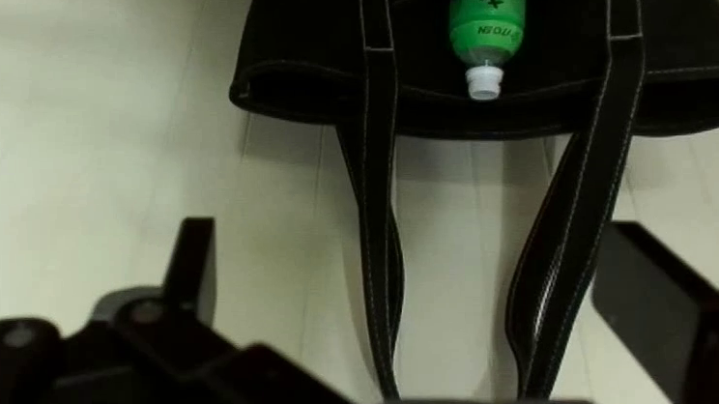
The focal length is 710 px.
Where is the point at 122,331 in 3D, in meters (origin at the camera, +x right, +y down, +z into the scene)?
(-0.037, 0.020, 0.108)

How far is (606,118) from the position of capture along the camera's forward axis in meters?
0.606

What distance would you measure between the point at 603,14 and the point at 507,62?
8.4cm

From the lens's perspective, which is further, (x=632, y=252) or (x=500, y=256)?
(x=500, y=256)

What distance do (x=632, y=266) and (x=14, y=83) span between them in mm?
795

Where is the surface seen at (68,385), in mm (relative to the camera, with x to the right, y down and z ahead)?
(-45, 28, 106)

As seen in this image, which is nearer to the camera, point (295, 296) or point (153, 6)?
point (295, 296)

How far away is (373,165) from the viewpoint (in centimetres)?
58.8

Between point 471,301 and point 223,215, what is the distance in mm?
255

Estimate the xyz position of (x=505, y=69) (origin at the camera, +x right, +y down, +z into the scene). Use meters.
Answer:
(0.126, -0.117, 0.640)

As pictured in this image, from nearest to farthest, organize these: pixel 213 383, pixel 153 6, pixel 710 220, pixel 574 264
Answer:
1. pixel 213 383
2. pixel 574 264
3. pixel 710 220
4. pixel 153 6

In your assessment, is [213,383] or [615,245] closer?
[213,383]

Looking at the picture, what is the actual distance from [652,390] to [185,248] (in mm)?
617

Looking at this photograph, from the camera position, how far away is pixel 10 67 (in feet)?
2.628

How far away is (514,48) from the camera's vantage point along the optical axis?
62.8 centimetres

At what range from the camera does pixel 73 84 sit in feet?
2.613

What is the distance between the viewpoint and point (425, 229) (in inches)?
28.94

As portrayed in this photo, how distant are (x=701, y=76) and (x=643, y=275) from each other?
1.740ft

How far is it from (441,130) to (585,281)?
0.591ft

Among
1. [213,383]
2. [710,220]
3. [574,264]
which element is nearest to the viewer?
[213,383]

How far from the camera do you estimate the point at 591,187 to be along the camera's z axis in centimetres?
60.3

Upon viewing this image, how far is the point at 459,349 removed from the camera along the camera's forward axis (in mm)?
658

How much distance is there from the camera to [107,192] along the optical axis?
70.8 cm
